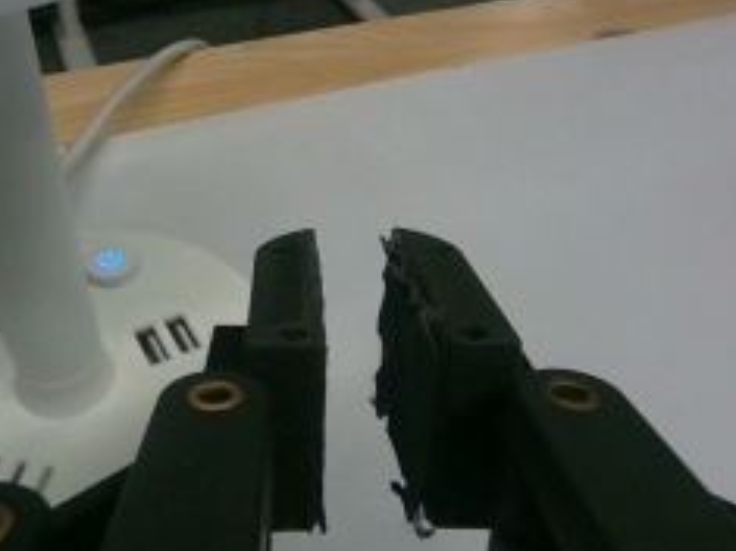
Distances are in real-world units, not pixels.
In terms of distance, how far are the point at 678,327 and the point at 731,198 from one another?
0.089 m

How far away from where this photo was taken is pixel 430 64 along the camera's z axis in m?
0.401

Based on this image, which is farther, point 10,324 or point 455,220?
point 455,220

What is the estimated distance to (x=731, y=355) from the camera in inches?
9.57

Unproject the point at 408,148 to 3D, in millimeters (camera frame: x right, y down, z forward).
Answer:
(17, -56, 305)

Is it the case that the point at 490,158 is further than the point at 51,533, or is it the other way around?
the point at 490,158

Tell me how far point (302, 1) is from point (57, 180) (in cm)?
186.5

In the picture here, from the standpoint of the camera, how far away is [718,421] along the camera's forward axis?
0.731 feet

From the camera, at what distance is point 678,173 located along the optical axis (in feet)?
1.035

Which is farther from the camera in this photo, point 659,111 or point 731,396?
point 659,111

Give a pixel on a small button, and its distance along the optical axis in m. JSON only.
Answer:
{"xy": [108, 264], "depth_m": 0.191}

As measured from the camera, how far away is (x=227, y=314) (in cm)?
18.7

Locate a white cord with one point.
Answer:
(126, 86)

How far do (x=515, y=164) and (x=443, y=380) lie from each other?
242 mm

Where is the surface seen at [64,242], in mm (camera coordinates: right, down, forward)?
(-61, -7, 130)

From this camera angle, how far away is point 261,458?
6.3 cm

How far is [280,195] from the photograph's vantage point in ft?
0.893

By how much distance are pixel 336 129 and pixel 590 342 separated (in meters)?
0.144

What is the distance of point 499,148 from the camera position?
1.026 feet
